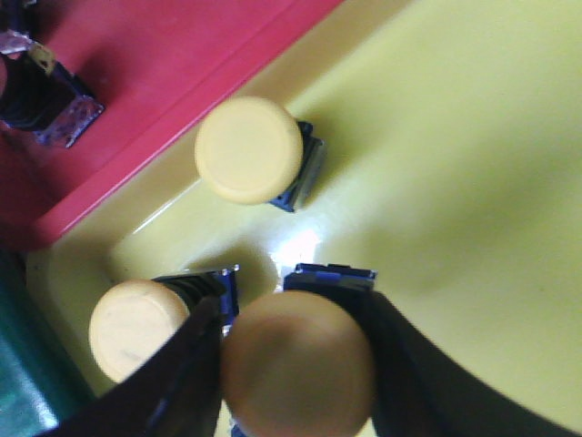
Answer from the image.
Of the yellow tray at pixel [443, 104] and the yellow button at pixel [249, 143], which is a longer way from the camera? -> Between the yellow tray at pixel [443, 104] and the yellow button at pixel [249, 143], the object deeper in the scene is the yellow tray.
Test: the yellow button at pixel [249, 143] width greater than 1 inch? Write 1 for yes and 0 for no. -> 1
